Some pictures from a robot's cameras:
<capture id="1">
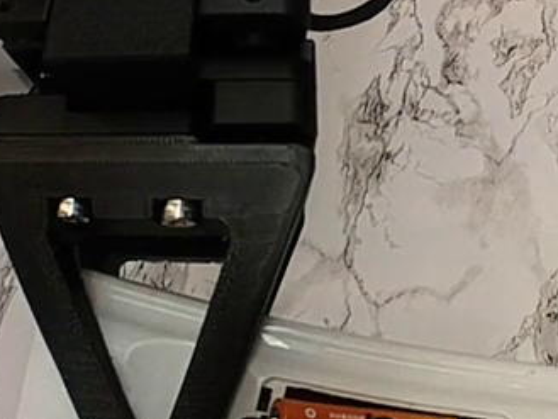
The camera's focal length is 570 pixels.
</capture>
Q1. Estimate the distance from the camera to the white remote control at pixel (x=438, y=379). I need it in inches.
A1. 4.6 inches.

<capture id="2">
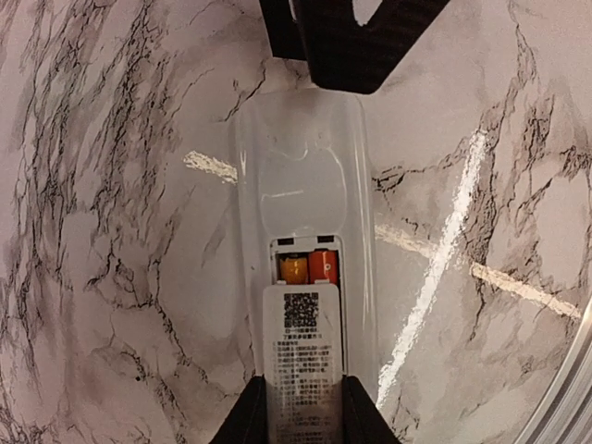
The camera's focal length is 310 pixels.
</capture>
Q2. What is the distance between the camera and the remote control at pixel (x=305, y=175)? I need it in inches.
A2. 4.1 inches.

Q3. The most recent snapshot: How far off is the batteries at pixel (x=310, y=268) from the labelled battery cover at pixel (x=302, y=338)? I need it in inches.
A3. 1.0 inches.

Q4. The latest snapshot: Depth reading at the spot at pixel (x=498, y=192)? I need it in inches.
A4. 4.6 inches.

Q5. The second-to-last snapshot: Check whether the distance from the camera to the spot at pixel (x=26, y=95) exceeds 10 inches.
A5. No.

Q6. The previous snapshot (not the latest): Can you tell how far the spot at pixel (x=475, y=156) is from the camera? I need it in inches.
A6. 11.8 inches.

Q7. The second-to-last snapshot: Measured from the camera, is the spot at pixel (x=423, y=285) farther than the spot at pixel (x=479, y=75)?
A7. No.

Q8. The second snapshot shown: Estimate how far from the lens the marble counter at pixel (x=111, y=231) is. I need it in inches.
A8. 5.3 inches.

